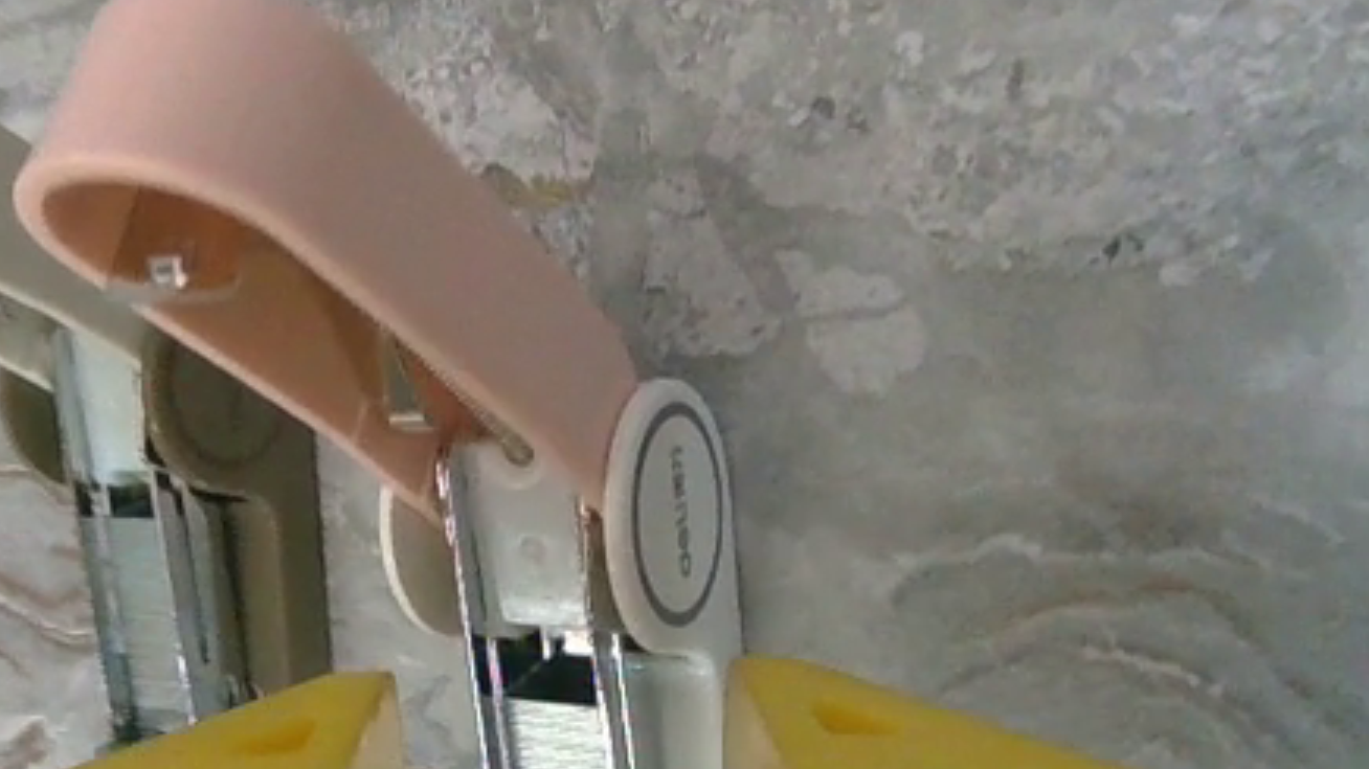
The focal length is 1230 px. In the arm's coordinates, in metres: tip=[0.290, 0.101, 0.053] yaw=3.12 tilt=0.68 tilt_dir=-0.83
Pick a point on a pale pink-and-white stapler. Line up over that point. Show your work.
Pale pink-and-white stapler: pixel (626, 510)
Going straight down, the gripper lands at: (687, 643)
Gap right in the image ~ -0.002 m
Gap up in the image ~ 0.014 m
Image right, in the arm's axes = (cos(yaw), sin(yaw)) = (cos(3.12), sin(3.12)) = (-1.000, 0.022)
Image up, in the arm's axes = (-sin(yaw), cos(yaw)) = (-0.022, -1.000)
Move = gap right * image right + gap up * image up = -0.002 * (-1.000, 0.022) + 0.014 * (-0.022, -1.000) = (0.002, -0.014) m
New position = tip + move = (0.290, 0.101) + (0.002, -0.014) = (0.292, 0.087) m
Length of the move = sqrt(0.002**2 + (-0.014)**2) = 0.014 m
Lined up to begin with (within 0.02 m)? 0.014 < 0.02, so yes
